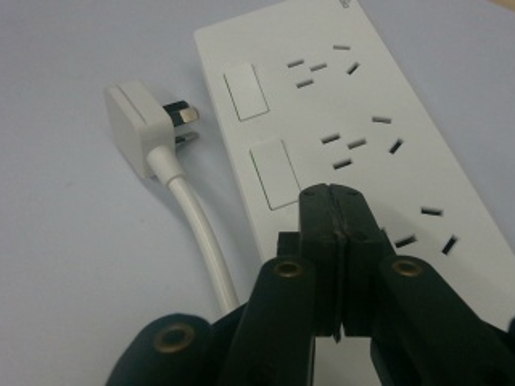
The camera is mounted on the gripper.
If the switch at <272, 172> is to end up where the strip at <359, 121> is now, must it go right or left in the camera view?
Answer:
right
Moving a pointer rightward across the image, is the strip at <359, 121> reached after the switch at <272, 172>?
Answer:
yes
